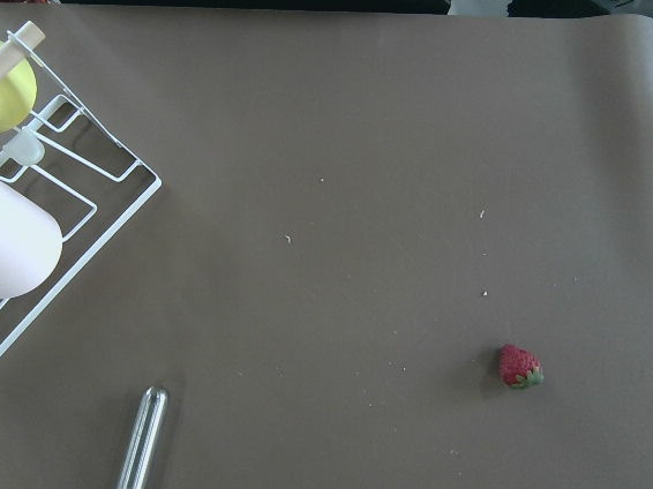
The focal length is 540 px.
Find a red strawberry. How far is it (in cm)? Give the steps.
Location: (520, 370)
Edge pixels: (521, 350), (521, 388)
Size in pixels = 388 − 350 = 38 px
Actual size ≈ 3.0 cm
Depth = focal length × actual size / size in pixels = 540 × 3.0 / 38 = 42.6 cm
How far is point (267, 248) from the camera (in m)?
0.481
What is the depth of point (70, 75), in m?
0.526
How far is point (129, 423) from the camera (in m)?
0.447
